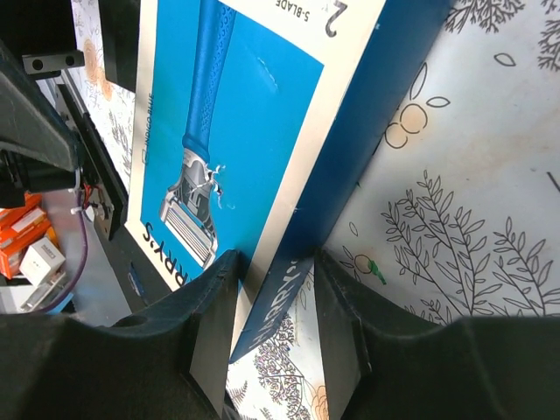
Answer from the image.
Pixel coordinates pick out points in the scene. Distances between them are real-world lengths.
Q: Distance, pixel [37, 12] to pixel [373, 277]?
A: I'd say 0.220 m.
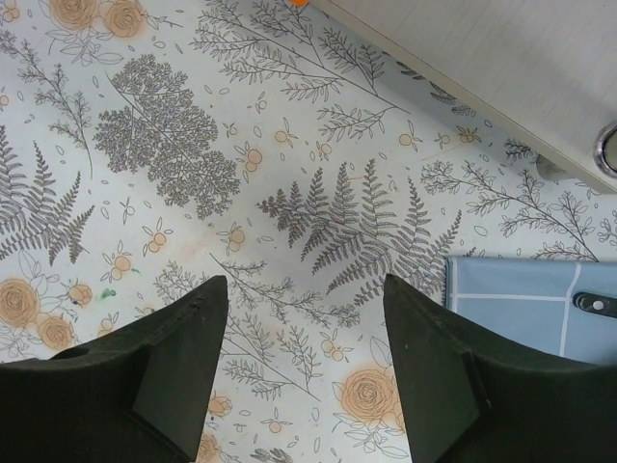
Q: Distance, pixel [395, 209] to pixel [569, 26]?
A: I'd say 0.138 m.
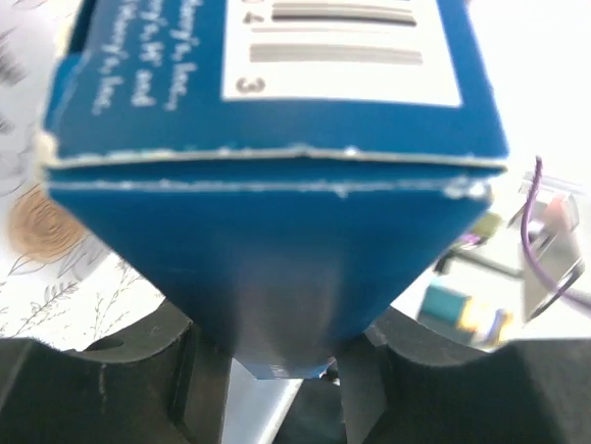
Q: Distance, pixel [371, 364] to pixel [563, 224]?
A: I'd say 0.994 m.
